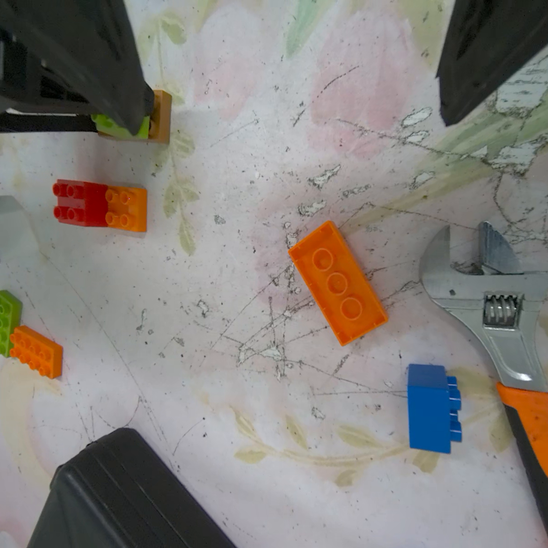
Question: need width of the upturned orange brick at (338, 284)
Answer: Approx. 33 mm

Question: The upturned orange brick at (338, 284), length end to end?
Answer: Approx. 64 mm

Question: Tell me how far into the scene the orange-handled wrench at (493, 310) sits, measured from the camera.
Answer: Approx. 154 mm

